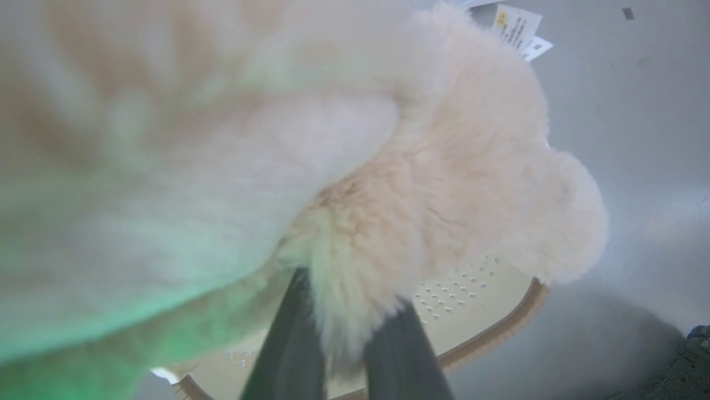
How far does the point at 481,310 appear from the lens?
0.225 metres

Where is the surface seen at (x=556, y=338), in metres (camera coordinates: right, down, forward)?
(0.274, 0.194, 0.354)

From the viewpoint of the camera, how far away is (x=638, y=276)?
1.185 feet

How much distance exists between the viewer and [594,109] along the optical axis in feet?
1.247

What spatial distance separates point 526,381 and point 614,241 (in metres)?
0.227

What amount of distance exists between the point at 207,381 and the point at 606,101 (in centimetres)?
57.9

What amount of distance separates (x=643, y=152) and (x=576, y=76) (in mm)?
149

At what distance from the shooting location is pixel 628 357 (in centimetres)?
35.3

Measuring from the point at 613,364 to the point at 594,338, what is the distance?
49mm

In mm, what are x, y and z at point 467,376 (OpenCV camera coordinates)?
(150, 239, 349)

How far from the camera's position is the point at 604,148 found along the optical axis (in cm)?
37.5

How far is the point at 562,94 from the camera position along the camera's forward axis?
38.0cm

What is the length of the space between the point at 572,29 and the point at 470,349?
475 millimetres

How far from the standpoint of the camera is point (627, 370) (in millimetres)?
352

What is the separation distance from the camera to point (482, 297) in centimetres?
23.8

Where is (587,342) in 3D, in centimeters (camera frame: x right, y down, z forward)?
(32.0, 20.2, 35.4)

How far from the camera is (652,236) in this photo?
366 millimetres

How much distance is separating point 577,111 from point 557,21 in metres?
0.139
